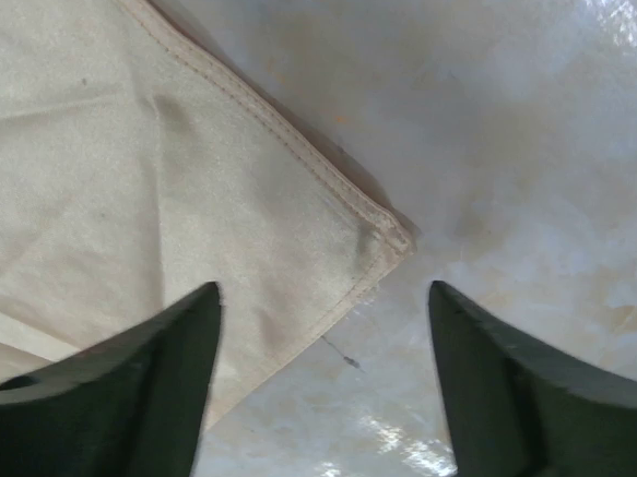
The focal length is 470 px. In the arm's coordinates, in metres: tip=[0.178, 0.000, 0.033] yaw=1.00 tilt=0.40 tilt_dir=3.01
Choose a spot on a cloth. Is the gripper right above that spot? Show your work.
Cloth: at (97, 179)
Going straight down, the gripper lands at: (337, 251)
Offset right in the picture ≈ -0.086 m
Offset up in the picture ≈ 0.022 m
Picture right, in the arm's axes = (cos(yaw), sin(yaw)) = (cos(1.00), sin(1.00)) = (0.540, 0.841)
Picture up, in the arm's axes = (-sin(yaw), cos(yaw)) = (-0.841, 0.540)
Move = offset right × picture right + offset up × picture up = -0.086 × (0.540, 0.841) + 0.022 × (-0.841, 0.540) = (-0.065, -0.060) m
Goal = tip + move = (0.178, 0.000) + (-0.065, -0.060) = (0.113, -0.060) m
Distance to move = √((-0.065)² + (-0.060)²) = 0.088 m
Lined up (within 0.02 m)? 0.088 ≥ 0.02, so no
